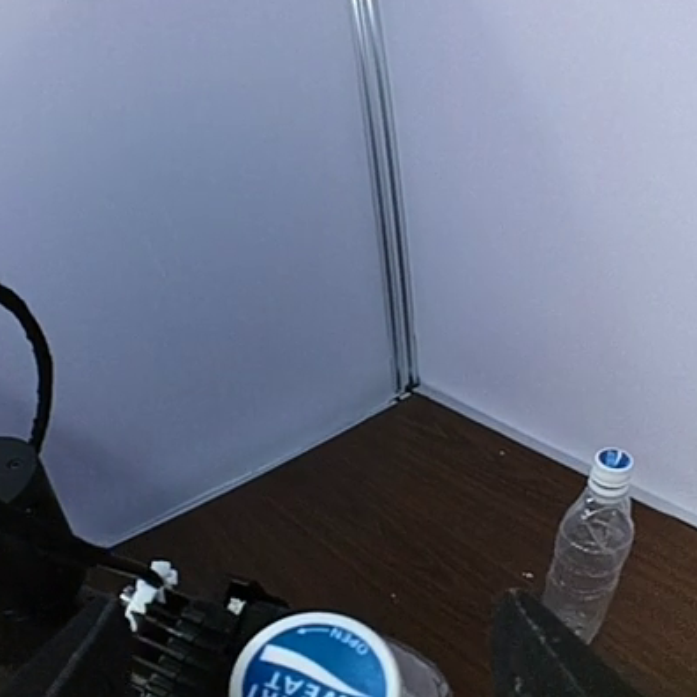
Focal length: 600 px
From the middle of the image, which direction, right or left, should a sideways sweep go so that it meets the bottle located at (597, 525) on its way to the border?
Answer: right
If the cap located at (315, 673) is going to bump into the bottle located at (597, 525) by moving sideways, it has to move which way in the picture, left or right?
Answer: right
